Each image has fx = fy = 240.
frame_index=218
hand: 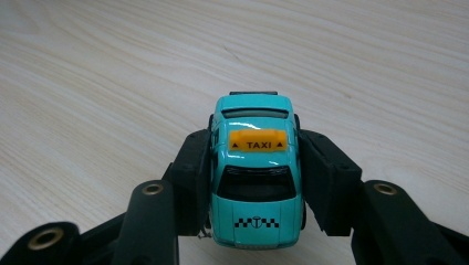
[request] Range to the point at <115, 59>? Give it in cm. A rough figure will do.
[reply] 19
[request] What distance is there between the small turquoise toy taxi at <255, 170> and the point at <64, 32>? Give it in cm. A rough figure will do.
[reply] 22
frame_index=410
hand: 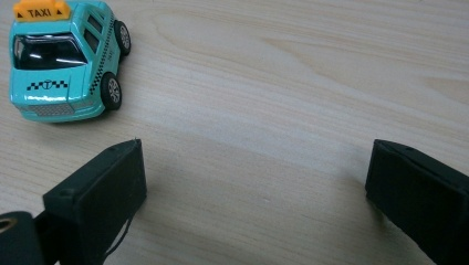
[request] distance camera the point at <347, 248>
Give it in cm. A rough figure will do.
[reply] 9
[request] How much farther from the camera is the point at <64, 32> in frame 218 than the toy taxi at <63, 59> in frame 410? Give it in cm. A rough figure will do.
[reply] 11
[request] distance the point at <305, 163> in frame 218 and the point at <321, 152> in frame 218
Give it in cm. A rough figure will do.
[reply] 1
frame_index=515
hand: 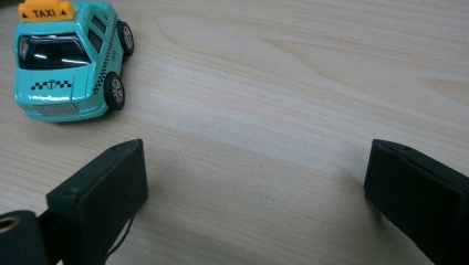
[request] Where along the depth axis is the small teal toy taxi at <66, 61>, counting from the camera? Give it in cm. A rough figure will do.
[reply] 10
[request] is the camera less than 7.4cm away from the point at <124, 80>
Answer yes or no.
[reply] No
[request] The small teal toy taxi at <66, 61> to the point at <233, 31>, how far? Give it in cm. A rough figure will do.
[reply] 9
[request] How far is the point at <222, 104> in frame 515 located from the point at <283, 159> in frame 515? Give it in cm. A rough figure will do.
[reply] 4
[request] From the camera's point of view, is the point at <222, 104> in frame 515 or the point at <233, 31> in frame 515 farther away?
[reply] point at <233, 31> in frame 515
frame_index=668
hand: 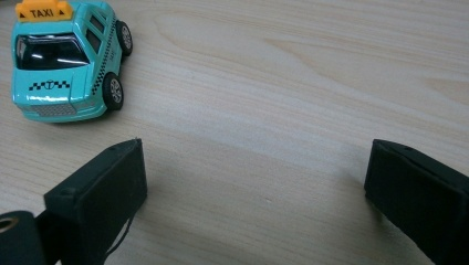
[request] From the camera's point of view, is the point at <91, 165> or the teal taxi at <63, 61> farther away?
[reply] teal taxi at <63, 61>
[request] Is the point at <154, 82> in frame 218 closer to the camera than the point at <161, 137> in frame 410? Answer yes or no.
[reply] No
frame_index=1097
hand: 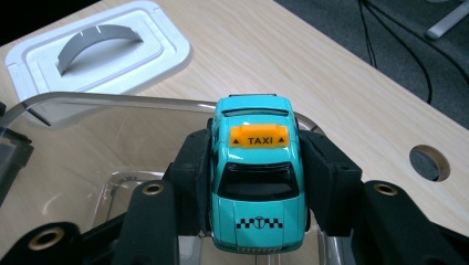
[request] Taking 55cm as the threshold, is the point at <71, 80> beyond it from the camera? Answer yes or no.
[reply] No
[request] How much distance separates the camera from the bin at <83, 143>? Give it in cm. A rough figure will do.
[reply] 25
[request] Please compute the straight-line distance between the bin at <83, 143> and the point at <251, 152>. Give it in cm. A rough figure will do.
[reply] 23
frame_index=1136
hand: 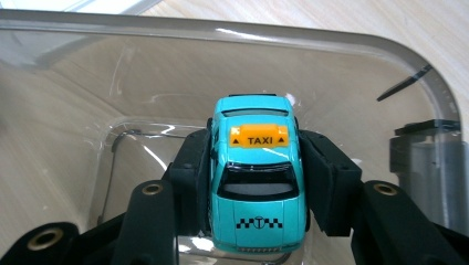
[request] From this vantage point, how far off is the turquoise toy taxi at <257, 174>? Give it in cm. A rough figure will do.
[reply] 8
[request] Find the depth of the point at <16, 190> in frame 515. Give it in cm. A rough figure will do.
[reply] 10
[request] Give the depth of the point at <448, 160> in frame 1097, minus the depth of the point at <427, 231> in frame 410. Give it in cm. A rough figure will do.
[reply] 24
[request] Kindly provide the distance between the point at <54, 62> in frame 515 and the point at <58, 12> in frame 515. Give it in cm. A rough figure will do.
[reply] 2
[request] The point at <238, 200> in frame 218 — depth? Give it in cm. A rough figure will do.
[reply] 8
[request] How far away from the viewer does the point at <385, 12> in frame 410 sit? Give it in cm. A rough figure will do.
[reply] 15
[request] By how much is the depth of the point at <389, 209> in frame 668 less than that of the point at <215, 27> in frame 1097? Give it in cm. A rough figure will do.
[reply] 33
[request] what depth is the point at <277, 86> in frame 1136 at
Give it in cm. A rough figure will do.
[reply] 23
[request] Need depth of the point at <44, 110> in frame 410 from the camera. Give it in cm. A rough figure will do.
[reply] 10
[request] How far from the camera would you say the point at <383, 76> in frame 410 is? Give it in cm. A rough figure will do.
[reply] 13
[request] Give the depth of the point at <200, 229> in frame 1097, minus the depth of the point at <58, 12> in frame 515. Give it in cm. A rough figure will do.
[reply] -2
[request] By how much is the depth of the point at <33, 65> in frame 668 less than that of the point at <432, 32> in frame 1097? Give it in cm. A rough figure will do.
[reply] 121
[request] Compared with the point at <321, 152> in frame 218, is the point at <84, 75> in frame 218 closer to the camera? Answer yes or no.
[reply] No
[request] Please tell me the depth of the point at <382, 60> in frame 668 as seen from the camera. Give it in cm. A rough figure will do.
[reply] 13
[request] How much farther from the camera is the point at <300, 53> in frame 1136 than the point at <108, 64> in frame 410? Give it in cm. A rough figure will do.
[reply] 13
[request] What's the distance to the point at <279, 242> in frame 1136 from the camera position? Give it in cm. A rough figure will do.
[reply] 8
